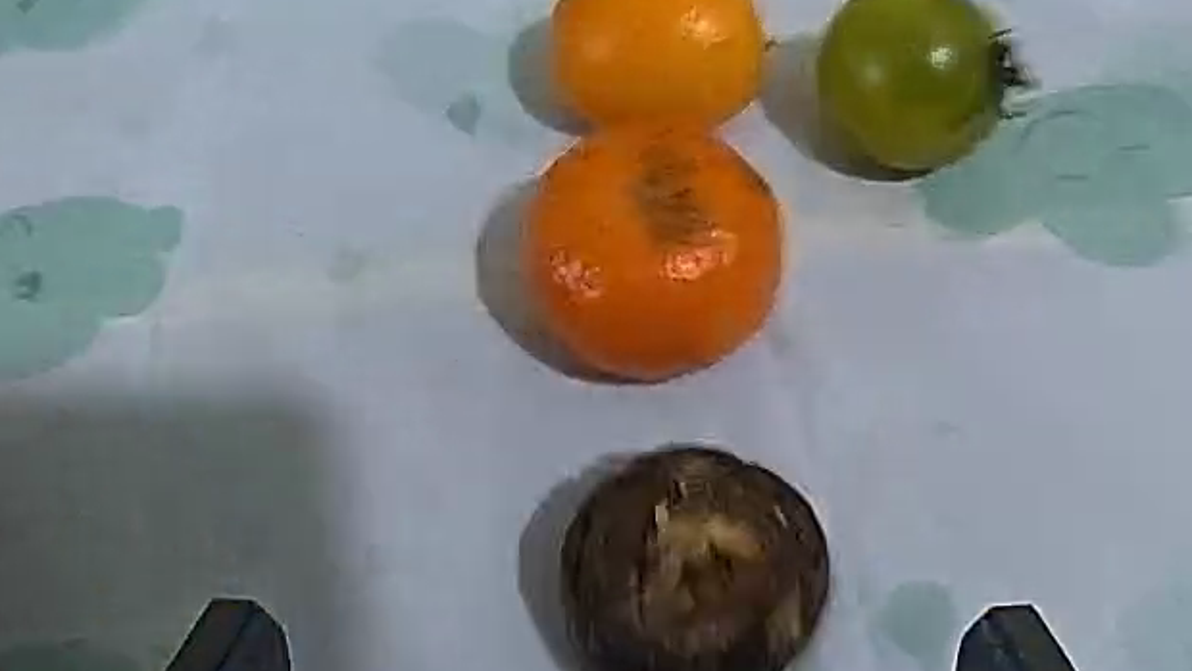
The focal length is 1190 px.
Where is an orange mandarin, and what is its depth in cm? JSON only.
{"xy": [652, 252], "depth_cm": 17.5}
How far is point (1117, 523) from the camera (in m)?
0.18
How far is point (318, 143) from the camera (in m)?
0.23
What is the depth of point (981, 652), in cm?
10.5
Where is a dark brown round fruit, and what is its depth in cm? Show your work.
Position in the image: (695, 575)
Edges: (556, 581), (829, 581)
Span in pixels = 829 - 556 = 273 px
Actual span ≈ 3.8 cm
Depth = focal length × actual span / span in pixels = 1190 × 3.8 / 273 = 16.6 cm
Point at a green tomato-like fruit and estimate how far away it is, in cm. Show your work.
Position in the image: (908, 75)
Edges: (829, 22), (986, 140)
Span in pixels = √((986 - 829)² + (140 - 22)²) = 196 px
Actual span ≈ 3.5 cm
Depth = focal length × actual span / span in pixels = 1190 × 3.5 / 196 = 21.2 cm
